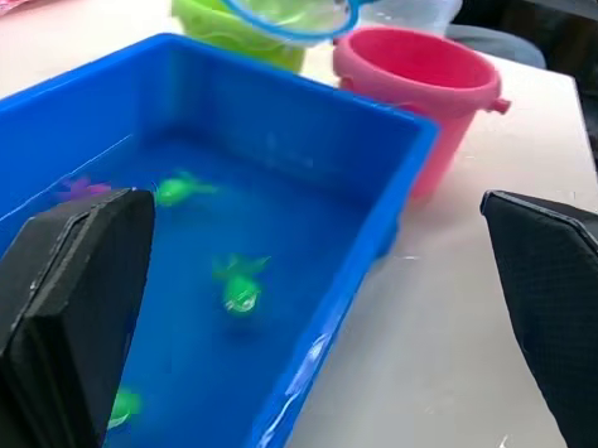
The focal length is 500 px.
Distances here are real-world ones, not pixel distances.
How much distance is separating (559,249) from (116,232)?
0.218 feet

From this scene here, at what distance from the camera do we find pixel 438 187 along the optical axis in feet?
1.228

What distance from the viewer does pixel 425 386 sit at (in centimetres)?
23.5

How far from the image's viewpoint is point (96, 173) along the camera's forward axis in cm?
29.9

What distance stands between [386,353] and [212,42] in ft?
0.731

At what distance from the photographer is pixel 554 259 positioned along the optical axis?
0.075 m

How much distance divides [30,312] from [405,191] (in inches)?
7.59

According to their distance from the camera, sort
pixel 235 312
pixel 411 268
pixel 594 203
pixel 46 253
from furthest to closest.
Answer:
1. pixel 594 203
2. pixel 411 268
3. pixel 235 312
4. pixel 46 253

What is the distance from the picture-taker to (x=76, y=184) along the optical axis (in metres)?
0.282

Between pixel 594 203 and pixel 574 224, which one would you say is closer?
pixel 574 224

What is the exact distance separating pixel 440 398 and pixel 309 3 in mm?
258

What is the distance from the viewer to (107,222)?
0.071m

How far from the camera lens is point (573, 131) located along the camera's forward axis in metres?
0.493

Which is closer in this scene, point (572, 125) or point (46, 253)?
point (46, 253)

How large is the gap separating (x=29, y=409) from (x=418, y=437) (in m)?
0.192

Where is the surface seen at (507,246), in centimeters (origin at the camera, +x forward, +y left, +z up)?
(9.1, -3.8, -0.4)

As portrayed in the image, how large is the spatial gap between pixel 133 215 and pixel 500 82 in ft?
0.971

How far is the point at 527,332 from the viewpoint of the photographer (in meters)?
0.083

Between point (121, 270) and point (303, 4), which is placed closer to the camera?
point (121, 270)

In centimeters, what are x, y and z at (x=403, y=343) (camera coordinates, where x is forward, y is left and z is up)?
(25.2, -5.3, -6.1)

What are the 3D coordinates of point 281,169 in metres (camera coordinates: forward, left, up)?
(0.328, 0.012, 0.036)

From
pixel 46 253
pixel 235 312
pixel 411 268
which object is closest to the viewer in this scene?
pixel 46 253

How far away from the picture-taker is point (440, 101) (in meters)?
0.297
